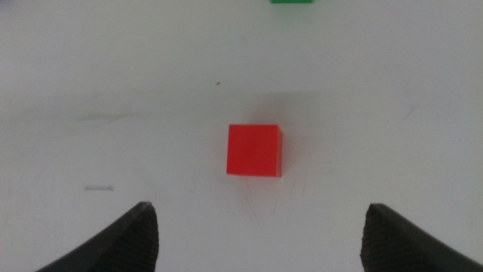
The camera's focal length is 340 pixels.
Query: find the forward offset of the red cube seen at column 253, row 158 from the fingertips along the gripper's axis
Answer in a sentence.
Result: Looking down the gripper's axis, the fingertips are behind the red cube seen at column 253, row 158 by 20 cm.
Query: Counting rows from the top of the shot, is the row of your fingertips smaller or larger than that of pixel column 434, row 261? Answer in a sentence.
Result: The row number is smaller for the fingertips.
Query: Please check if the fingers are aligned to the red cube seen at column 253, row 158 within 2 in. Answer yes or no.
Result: No
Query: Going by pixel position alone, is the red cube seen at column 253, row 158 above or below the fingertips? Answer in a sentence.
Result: The red cube seen at column 253, row 158 appears above the fingertips in the frame.
